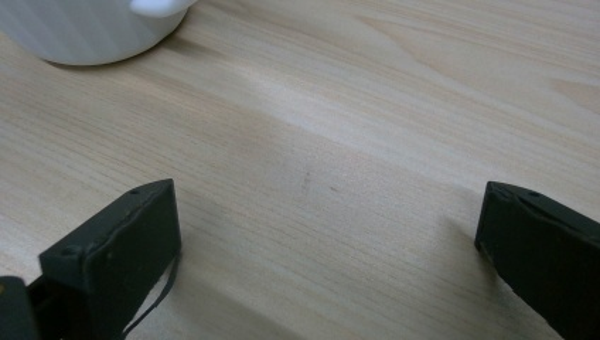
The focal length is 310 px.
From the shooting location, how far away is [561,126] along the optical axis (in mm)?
120

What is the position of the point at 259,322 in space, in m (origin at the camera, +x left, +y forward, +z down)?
(0.012, 0.089, 0.044)

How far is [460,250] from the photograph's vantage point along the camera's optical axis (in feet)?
0.322

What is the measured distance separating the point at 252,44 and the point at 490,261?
0.414 feet

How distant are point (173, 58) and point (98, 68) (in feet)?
0.106

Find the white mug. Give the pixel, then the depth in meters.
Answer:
(91, 33), 0.117 meters

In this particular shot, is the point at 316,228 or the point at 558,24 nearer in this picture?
the point at 316,228

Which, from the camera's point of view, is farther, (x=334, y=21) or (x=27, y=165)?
(x=334, y=21)

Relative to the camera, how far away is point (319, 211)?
0.342 ft

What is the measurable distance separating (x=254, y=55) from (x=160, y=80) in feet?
0.135

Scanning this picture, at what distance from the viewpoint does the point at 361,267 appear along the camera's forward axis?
0.315ft

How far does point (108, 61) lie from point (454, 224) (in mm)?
150

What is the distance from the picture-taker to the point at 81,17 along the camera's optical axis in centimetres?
11.1

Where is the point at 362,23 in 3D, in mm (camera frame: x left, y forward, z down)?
(-30, 146, -70)

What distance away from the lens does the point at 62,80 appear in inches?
5.14

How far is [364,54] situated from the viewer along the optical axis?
13.7cm

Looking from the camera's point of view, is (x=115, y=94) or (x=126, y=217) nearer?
(x=126, y=217)

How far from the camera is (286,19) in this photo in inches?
5.81
